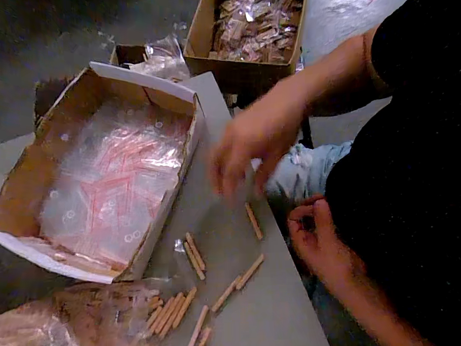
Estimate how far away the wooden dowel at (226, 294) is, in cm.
32.9
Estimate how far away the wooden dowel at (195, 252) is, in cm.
34.3
